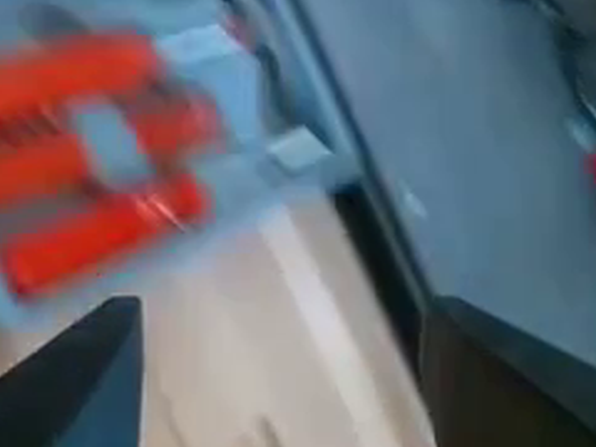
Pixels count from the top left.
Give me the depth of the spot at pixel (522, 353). 3.5 in.
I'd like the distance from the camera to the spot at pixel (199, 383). 12.0 in.
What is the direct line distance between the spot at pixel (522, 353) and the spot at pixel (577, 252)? 108.7 in.
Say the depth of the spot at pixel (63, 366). 3.1 in.
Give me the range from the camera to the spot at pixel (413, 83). 87.2 in.
